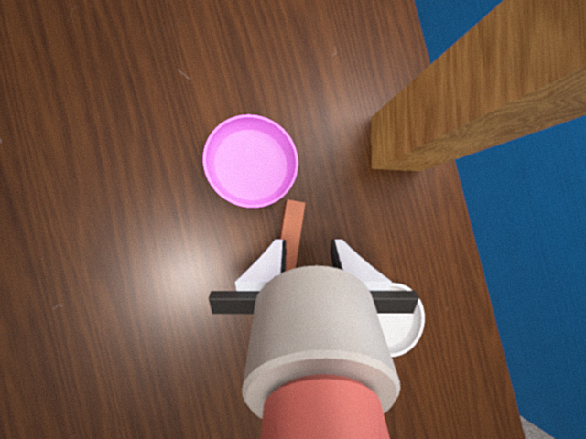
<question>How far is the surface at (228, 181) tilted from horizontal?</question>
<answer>about 0°</answer>
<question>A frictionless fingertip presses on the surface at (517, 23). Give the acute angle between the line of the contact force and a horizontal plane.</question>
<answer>about 0°</answer>
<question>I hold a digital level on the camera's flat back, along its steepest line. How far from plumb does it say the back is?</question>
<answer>about 78°</answer>
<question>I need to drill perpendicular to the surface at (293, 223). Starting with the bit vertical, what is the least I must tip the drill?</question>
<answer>about 0°</answer>
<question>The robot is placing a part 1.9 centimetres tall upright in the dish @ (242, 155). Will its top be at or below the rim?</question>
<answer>no</answer>
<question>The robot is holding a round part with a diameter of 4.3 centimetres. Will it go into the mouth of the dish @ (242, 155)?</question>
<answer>yes</answer>
